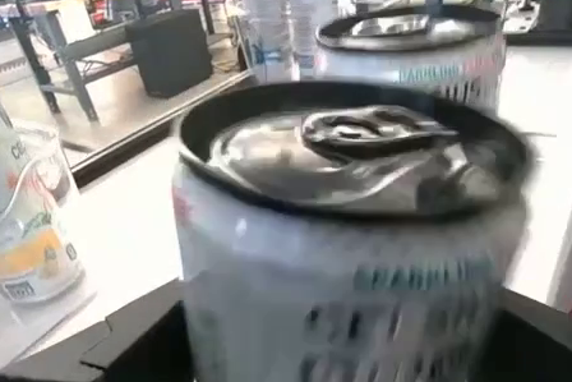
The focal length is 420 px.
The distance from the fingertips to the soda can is 0.055 m.
